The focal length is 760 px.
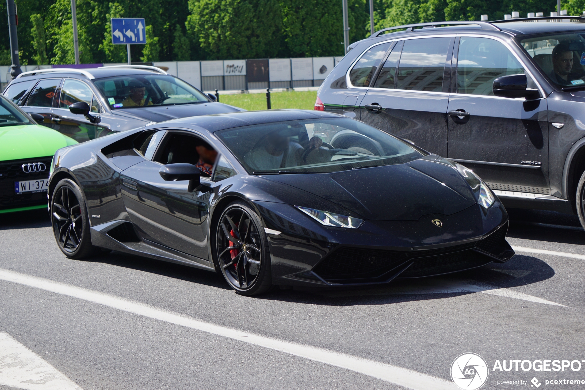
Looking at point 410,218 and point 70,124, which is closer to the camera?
point 410,218

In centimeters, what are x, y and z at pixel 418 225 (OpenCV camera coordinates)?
(81, 20, 487)

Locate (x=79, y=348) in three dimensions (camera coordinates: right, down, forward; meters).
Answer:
(-1.21, 0.88, 4.32)

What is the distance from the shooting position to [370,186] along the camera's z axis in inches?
202

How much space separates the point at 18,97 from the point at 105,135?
2.85m

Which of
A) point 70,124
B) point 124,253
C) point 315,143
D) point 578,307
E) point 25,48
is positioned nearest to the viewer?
point 578,307

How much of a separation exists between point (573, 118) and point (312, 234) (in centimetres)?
261

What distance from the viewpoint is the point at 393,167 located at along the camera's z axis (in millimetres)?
5464

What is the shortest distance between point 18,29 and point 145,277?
237 ft

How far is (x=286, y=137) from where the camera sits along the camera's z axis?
5718 millimetres

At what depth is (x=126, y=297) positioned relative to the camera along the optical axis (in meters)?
5.45

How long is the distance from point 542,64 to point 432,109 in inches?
42.7

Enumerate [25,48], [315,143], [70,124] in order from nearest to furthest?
1. [315,143]
2. [70,124]
3. [25,48]

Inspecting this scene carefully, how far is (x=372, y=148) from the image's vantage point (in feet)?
19.2

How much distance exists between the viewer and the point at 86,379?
3.81 meters

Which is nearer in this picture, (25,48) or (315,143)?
(315,143)

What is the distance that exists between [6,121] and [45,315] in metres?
5.61

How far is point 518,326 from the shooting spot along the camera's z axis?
13.7ft

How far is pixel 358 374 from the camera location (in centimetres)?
361

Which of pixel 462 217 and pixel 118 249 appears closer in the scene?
pixel 462 217

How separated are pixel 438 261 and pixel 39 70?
9664 mm

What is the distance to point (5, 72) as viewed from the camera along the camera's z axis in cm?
4810

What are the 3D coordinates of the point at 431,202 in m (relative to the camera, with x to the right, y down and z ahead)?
(0.93, 0.05, 5.06)
